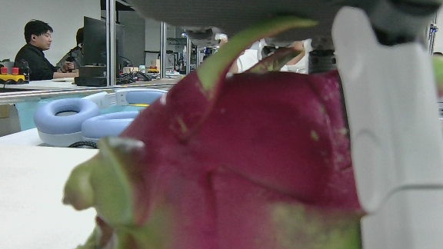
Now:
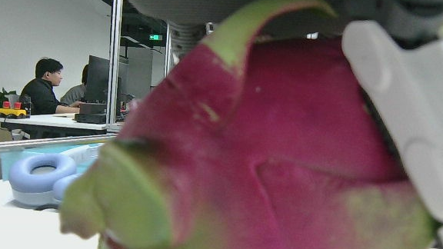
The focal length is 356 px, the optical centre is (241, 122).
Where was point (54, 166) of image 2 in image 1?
[77, 110]
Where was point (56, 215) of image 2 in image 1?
[90, 151]
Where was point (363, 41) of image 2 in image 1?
moved
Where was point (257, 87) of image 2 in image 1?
moved
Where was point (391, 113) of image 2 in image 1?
moved
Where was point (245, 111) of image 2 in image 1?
moved
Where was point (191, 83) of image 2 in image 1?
moved
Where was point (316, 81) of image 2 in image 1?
moved
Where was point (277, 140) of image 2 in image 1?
moved
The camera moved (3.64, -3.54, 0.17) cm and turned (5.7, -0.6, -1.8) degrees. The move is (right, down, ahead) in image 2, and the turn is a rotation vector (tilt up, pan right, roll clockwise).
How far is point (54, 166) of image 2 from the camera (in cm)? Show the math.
Match in image 1: (77, 110)
Lens distortion: small
With the camera's turn undone = (77, 110) rotated by (-5.7, 0.6, 1.8) degrees = (81, 140)
Shift in x = 81 - 54 = 27 px
Pixels from centre = 81 - 241 = -160 px
Depth = (focal length * move right - pixels from centre * move ahead) / shift = (356 * 3.64 - (-160) * 0.17) / 27 = (1295.84 - (-27.2)) / 27 = 1323.04 / 27 = 49.0 cm
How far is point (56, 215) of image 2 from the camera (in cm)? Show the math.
Match in image 1: (90, 151)
Lens distortion: small
With the camera's turn undone = (90, 151) rotated by (-5.7, 0.6, 1.8) degrees = (91, 182)
Shift in x = 91 - 56 = 35 px
Pixels from centre = 91 - 241 = -150 px
Depth = (focal length * move right - pixels from centre * move ahead) / shift = (356 * 3.64 - (-150) * 0.17) / 35 = (1295.84 - (-25.5)) / 35 = 1321.34 / 35 = 37.8 cm
